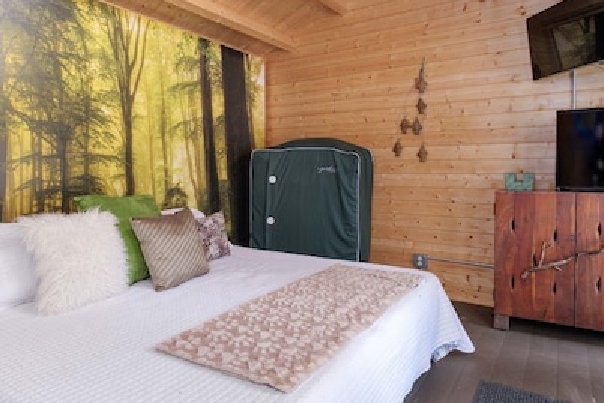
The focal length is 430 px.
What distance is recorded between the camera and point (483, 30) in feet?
11.8

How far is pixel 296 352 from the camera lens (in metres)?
1.46

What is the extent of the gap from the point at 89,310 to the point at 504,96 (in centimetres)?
331

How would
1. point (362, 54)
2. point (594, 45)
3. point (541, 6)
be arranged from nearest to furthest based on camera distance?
1. point (594, 45)
2. point (541, 6)
3. point (362, 54)

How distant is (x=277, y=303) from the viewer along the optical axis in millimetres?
1972

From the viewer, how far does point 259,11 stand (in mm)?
3710

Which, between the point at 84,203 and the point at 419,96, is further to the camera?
the point at 419,96

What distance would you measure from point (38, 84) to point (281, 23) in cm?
243

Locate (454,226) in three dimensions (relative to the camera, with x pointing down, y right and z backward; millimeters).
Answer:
(201, 1224, -3790)

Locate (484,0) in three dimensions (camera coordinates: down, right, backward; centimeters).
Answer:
(-158, 139, -359)

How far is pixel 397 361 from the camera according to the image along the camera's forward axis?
1.83 m

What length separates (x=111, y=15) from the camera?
2806mm

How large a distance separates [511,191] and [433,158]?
2.61 feet

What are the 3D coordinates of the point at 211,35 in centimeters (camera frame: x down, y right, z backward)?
(-148, -83, -372)

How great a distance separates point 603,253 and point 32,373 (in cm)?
313

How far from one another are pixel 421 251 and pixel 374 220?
0.49m

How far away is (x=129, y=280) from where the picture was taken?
2.17 meters

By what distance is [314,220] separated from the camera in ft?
12.4

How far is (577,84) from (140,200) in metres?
3.15

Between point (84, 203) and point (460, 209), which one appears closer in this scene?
point (84, 203)

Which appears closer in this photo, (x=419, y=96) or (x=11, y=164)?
(x=11, y=164)

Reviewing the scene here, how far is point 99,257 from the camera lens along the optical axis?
1930 mm

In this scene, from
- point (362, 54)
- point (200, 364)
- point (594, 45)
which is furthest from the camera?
point (362, 54)
